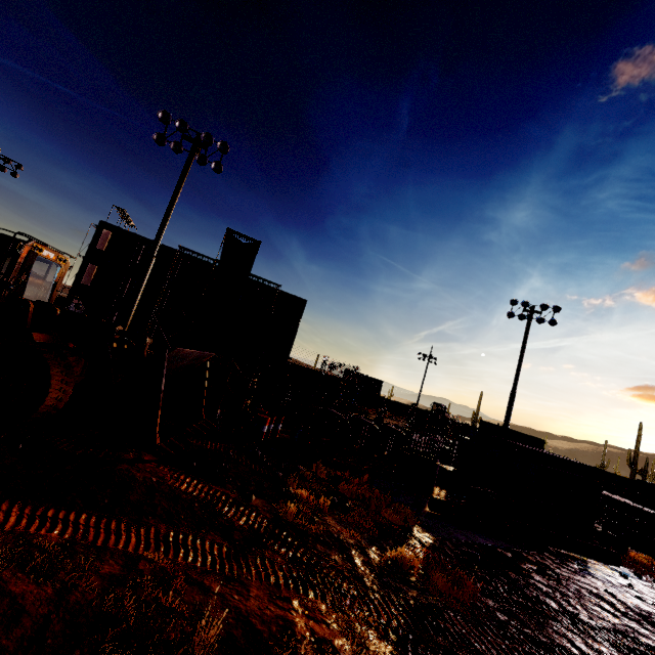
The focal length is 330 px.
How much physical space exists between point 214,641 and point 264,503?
3914 millimetres

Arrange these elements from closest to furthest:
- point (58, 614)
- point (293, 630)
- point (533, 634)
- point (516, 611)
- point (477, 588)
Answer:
point (58, 614)
point (293, 630)
point (533, 634)
point (516, 611)
point (477, 588)

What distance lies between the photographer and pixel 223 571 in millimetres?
4906

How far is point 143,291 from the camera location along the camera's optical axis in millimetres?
39469

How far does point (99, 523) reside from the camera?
5098 mm

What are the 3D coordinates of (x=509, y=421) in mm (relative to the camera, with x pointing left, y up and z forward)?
(-11163, -5754, 20125)

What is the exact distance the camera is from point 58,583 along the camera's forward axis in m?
3.78

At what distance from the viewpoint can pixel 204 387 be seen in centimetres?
1084

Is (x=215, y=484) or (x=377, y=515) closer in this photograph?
(x=215, y=484)

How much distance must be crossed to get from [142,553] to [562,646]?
284 inches

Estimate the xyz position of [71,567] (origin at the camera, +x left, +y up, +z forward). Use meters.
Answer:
(3.15, -2.95, 4.03)

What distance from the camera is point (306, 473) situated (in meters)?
10.1

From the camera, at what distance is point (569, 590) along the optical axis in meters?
8.09

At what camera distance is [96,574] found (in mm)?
4117

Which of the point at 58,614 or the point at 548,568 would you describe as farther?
the point at 548,568

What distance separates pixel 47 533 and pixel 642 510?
153ft

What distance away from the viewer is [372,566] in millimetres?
6367

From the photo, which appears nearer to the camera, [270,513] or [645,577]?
[270,513]

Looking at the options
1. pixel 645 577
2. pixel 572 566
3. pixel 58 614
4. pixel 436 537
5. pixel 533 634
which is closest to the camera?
pixel 58 614

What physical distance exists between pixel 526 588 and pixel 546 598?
0.38m

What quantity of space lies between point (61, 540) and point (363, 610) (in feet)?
14.7

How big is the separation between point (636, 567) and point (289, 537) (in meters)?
13.1

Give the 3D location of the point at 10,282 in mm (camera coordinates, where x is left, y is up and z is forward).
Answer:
(7643, 1074, 7902)
